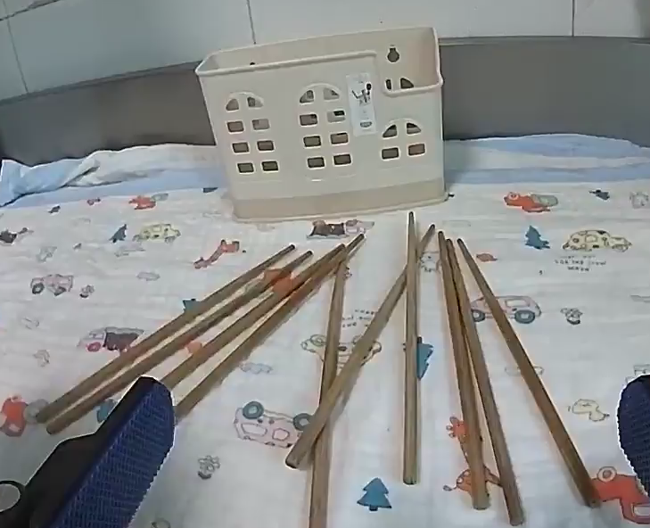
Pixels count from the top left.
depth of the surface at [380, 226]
About 45 cm from the camera.
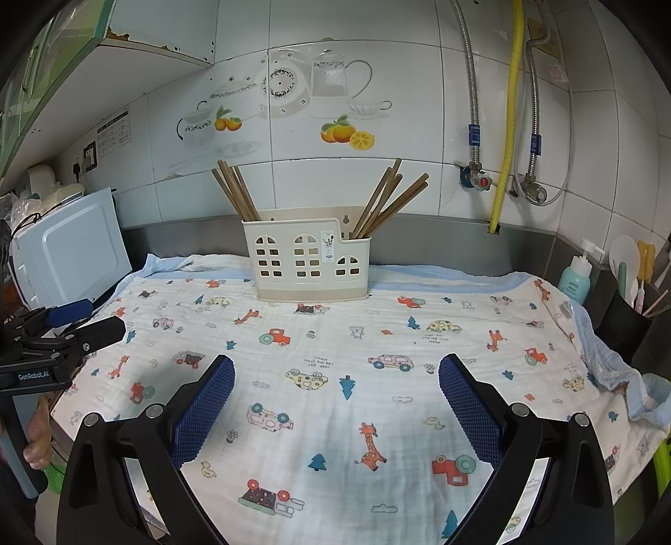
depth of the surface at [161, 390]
About 26 cm from the camera.
